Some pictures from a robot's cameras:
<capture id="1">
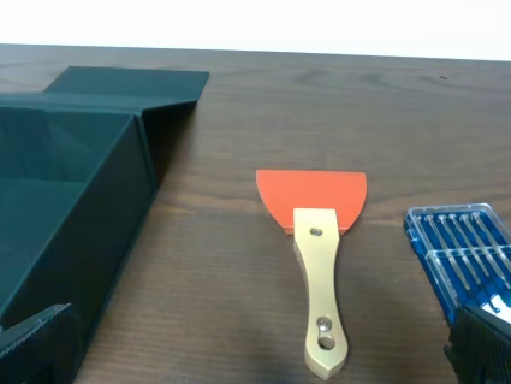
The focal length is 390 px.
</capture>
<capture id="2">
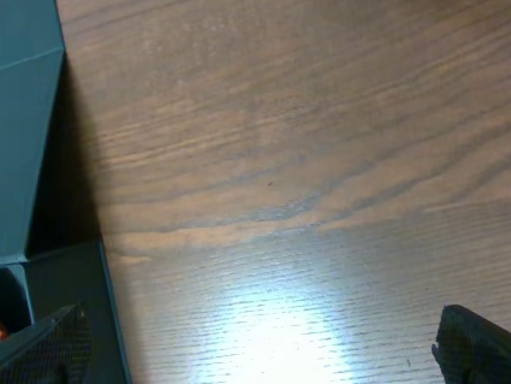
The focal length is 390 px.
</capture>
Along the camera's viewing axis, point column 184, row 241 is 0.317 metres out.
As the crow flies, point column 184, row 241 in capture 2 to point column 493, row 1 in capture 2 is 0.274 metres.
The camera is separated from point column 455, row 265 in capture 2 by 0.263 metres.
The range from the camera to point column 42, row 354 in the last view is 0.076 metres.
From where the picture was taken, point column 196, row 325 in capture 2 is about 0.320 metres away.
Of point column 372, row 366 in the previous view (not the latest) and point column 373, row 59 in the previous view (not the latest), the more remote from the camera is point column 373, row 59 in the previous view (not the latest).
